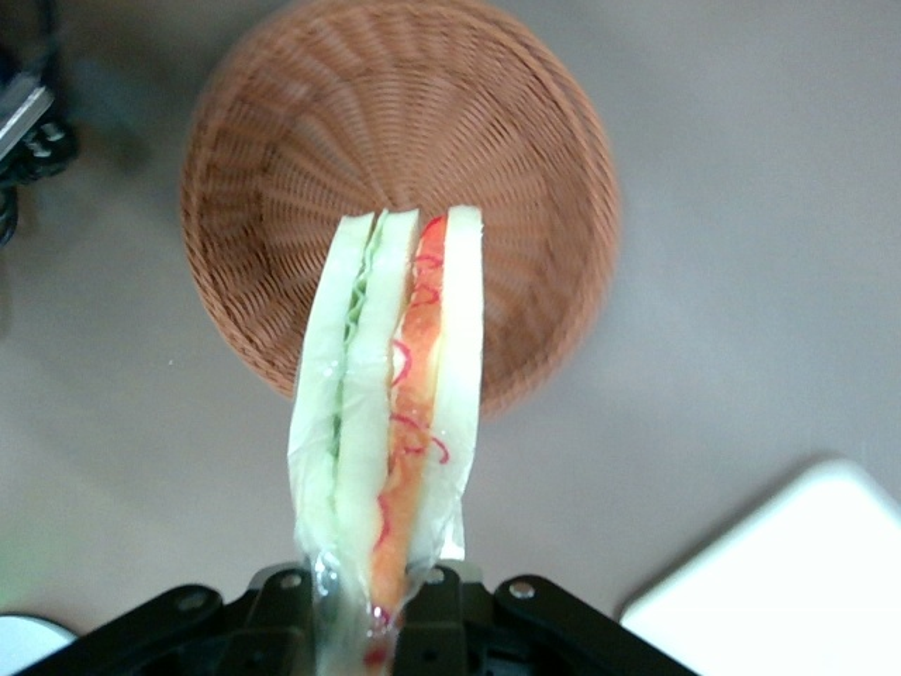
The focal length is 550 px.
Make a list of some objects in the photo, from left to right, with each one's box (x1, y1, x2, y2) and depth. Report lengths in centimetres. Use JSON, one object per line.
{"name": "brown wicker basket", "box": [182, 0, 618, 414], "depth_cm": 38.4}
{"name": "white rectangular object", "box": [622, 461, 901, 676], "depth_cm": 51.0}

